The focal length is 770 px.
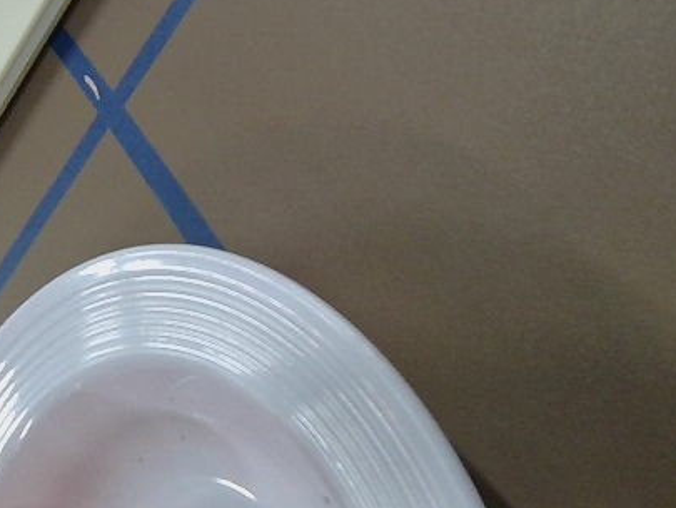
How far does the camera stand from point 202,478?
0.644 feet

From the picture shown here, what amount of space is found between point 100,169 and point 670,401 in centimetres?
20.1

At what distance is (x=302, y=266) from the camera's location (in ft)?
0.712

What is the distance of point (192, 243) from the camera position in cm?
24.3

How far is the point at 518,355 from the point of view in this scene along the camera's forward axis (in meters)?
0.179

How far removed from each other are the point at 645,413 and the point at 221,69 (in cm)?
16.1

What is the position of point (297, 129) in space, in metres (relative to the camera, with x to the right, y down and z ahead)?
(-0.012, -0.037, 0.226)

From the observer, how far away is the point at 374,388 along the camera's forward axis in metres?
0.153

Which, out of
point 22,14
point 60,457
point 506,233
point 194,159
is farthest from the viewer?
point 22,14

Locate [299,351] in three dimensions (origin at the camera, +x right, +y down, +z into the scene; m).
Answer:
(-0.008, 0.021, 0.163)

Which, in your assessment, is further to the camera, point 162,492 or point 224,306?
point 162,492

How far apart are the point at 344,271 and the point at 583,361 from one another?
0.216ft

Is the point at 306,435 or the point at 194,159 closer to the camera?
the point at 306,435

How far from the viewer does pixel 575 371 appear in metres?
0.171

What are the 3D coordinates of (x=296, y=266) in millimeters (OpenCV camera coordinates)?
(-12, 4, 218)

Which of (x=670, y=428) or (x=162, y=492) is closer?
(x=670, y=428)

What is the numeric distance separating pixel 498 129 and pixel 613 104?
0.027 m

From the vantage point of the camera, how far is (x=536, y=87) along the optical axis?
187 mm

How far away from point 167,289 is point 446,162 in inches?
3.02

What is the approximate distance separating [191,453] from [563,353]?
0.094 meters

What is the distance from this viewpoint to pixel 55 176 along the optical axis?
292 millimetres

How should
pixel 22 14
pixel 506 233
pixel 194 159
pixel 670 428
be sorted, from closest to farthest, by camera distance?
pixel 670 428
pixel 506 233
pixel 194 159
pixel 22 14

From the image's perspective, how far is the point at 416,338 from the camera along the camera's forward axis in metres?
0.193
